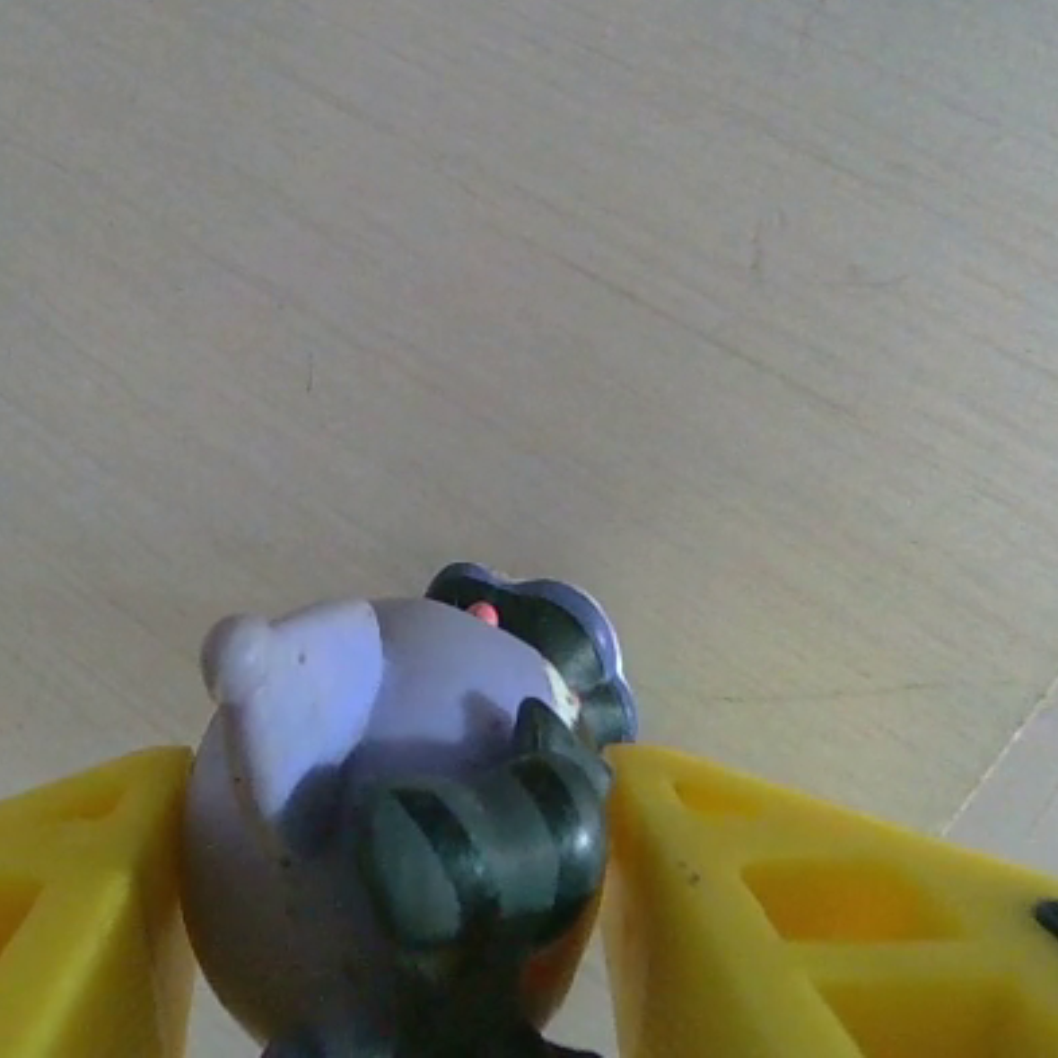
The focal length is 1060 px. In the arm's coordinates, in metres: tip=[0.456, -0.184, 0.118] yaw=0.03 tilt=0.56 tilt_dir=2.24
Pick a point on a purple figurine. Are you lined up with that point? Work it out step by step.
Purple figurine: pixel (394, 857)
Where the gripper would land: (398, 804)
Gap right in the image ≈ 0.009 m
Gap up in the image ≈ 0.007 m, after correcting for the viewing angle (in raw pixels, the point is below the landing spot)
Image right, in the arm's axes = (cos(yaw), sin(yaw)) = (cos(0.03), sin(0.03)) = (1.000, 0.030)
Image up, in the arm's axes = (-sin(yaw), cos(yaw)) = (-0.030, 1.000)
Move = gap right × image right + gap up × image up = 0.009 × (1.000, 0.030) + 0.007 × (-0.030, 1.000) = (0.009, 0.007) m
Target = tip + move = (0.456, -0.184) + (0.009, 0.007) = (0.465, -0.177) m
Distance to move = √(0.009² + 0.007²) = 0.011 m
Lined up (within 0.02 m)? 0.011 < 0.02, so yes
